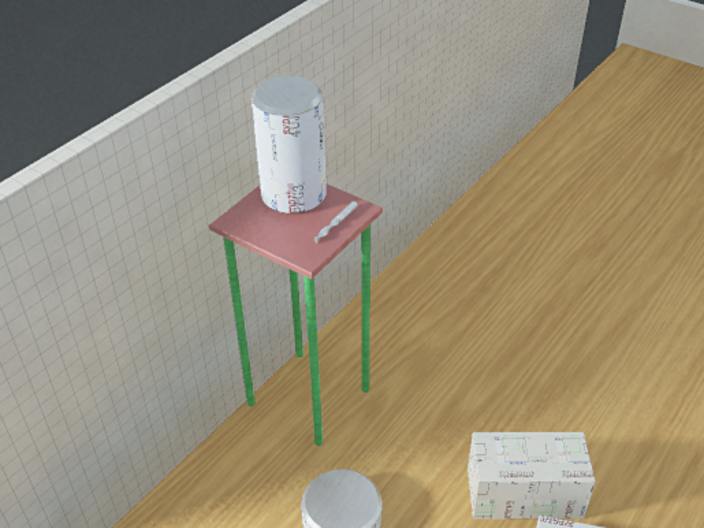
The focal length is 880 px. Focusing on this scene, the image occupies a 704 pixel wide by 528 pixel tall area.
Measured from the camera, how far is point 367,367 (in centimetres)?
104.7

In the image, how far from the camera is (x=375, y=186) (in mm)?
1316

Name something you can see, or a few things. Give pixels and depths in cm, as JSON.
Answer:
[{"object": "can", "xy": [342, 510], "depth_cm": 91.5}]

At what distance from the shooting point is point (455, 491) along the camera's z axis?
972mm

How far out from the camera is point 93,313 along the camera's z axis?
0.919 metres

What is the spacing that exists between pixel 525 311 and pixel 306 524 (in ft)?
1.431

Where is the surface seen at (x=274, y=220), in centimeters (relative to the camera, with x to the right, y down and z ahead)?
(-7.7, -4.3, 87.8)

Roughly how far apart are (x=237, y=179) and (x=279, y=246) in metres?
0.208

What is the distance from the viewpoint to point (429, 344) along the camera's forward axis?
1.136 meters

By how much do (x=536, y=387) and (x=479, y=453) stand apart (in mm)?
187

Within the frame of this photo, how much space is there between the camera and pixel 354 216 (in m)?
0.882

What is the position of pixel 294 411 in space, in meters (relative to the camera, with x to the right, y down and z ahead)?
(-0.069, 0.176, 1.057)

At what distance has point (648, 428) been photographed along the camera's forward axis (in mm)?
1033

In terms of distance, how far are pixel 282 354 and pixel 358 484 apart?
38.2 centimetres

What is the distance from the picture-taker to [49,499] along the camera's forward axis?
0.982 metres
